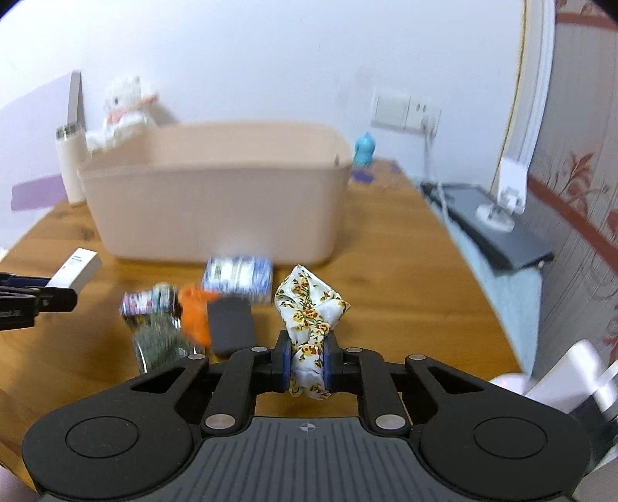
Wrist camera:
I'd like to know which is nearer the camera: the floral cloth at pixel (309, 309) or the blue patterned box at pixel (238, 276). floral cloth
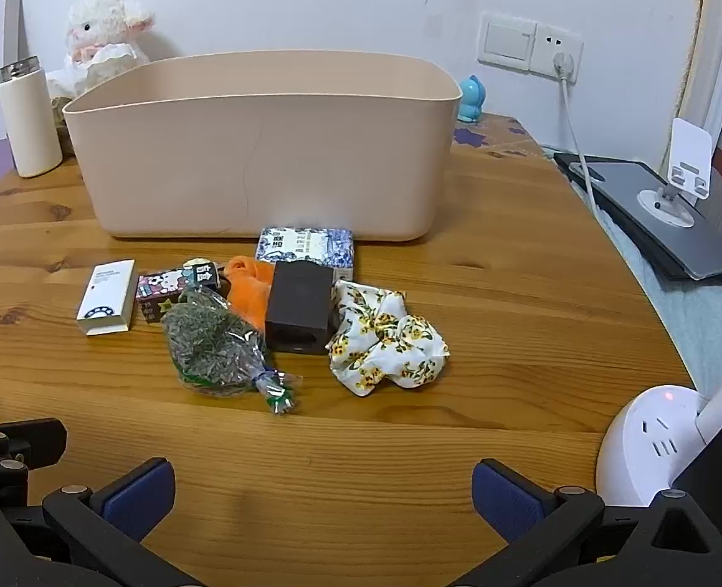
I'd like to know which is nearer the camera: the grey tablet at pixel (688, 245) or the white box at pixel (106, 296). white box
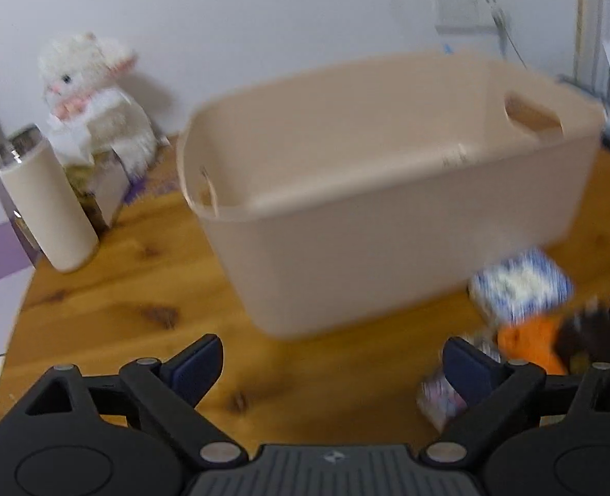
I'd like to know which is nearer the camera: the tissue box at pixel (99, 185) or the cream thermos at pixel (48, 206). cream thermos
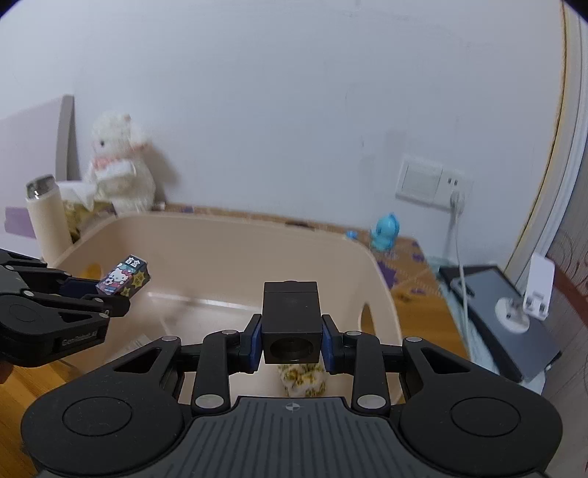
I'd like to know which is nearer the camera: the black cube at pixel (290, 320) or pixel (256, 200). black cube at pixel (290, 320)
